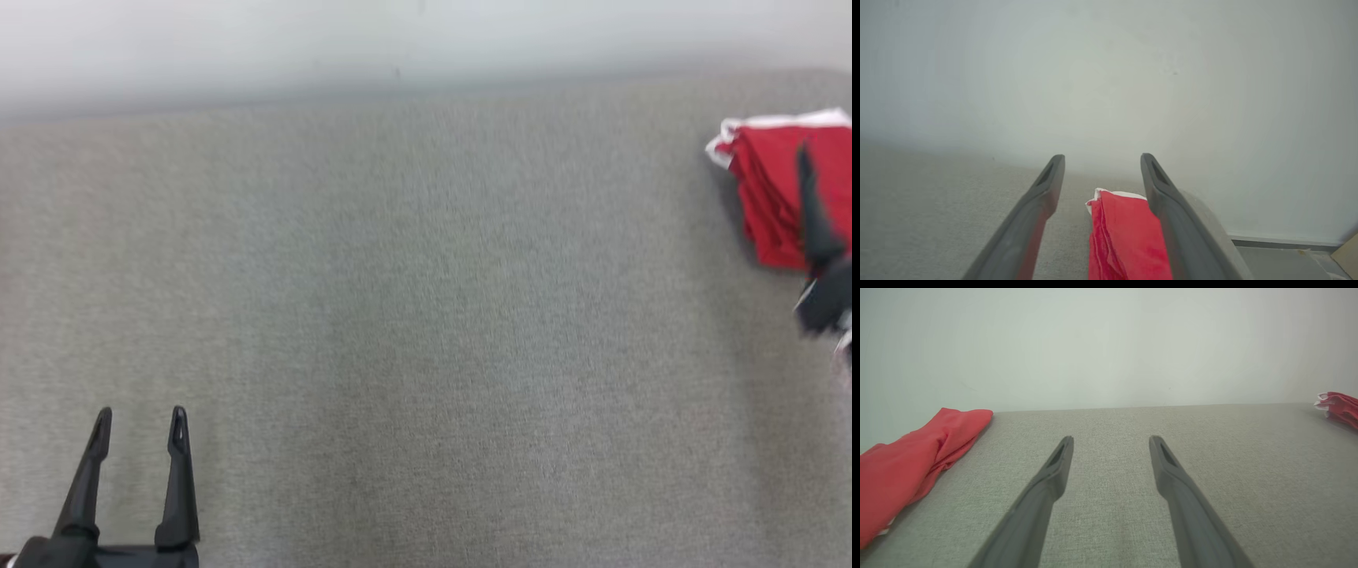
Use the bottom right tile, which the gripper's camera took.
What's the depth to point (1258, 486)? Don't use digits.
Twenty-two centimetres.
Point (1253, 447) and the wall located at (1109, 346): which one is nearer to the camera?
Point (1253, 447).
Depth estimate for point (1160, 468), please. Don't use digits.
Nine centimetres.
Judging from the image, how far is point (1160, 468) from the wall located at (1109, 346)? Don't use digits.
Forty-nine centimetres.
Point (1290, 528) is how far from the camera? Don't use digits.
Eighteen centimetres.
If I drew a straight line from point (1237, 437) to point (966, 477), how long would it be? Don't use digits.
Forty centimetres.
Between point (1237, 437) and point (1220, 455), which is at greater depth?
Point (1237, 437).
Estimate the camera's range to point (966, 477). Don't use digits.
Twenty-two centimetres.
